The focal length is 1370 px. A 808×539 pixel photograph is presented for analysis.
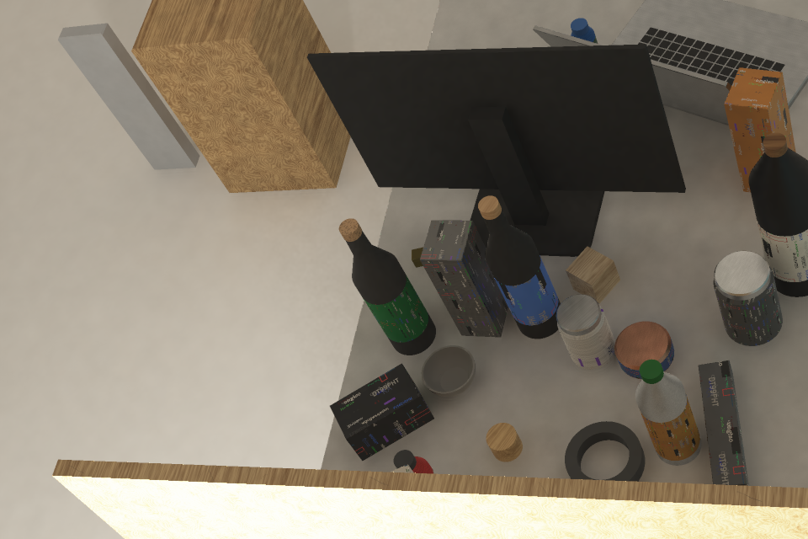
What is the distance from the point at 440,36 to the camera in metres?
2.62

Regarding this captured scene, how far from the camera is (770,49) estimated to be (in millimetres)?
2311

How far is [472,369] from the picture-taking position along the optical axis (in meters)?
2.11

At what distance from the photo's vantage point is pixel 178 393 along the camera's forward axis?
347.4 cm

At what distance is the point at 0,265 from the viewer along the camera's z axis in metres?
3.97

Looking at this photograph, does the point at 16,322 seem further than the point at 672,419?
Yes

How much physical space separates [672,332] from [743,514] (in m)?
0.83

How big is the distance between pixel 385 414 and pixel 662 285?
0.48 m

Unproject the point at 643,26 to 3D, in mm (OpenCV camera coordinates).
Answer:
(427, -433, 2438)

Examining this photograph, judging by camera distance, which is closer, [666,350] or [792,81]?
[666,350]

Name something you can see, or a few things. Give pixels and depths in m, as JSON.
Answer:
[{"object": "cylinder", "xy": [504, 442], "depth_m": 2.014}, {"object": "monitor", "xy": [511, 129], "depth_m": 2.088}]

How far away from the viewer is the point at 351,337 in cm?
339.5

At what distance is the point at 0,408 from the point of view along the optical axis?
3649mm

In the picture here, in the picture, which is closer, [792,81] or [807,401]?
[807,401]

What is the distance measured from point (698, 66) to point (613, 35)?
19.4 centimetres

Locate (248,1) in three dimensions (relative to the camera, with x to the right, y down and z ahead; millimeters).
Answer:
(-379, -654, 3340)

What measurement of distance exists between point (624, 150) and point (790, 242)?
0.29 meters

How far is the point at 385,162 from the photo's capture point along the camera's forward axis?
7.470 feet
